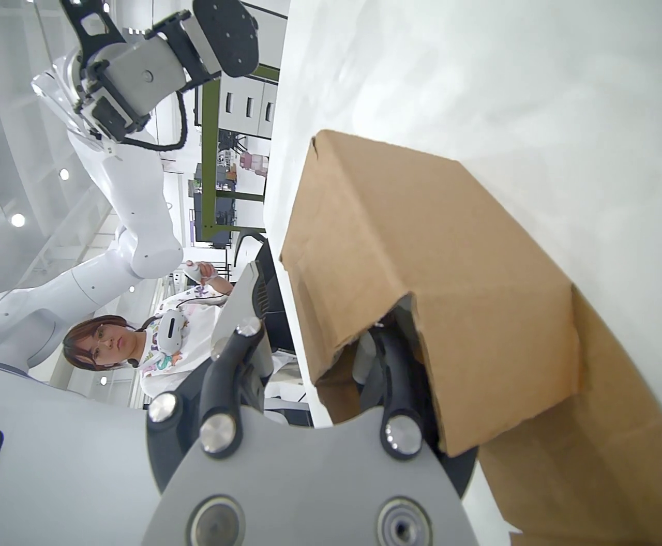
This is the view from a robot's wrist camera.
From the camera's point of view, how much farther is the surface at 315,408 than the surface at 228,373?
a) 272 mm
b) 154 mm
a

I'd like to know which is nearer the camera: the surface at 88,381 or the surface at 552,201.
a) the surface at 552,201
b) the surface at 88,381
a

Can you see whether the surface at 102,429 or the surface at 572,297 is farther from the camera?
a) the surface at 572,297
b) the surface at 102,429
b

Let me check the distance from the surface at 228,373 to the surface at 102,429.
a) 1408 mm
b) 461 mm
c) 264 mm
d) 806 mm
b

How much distance lies between the surface at 572,297 and the surface at 104,454, point to point?
a) 534 mm
b) 367 mm
c) 779 mm
d) 251 mm
a

700 mm — is the surface at 104,454 closer than that to the camera?
a) Yes
b) No
a

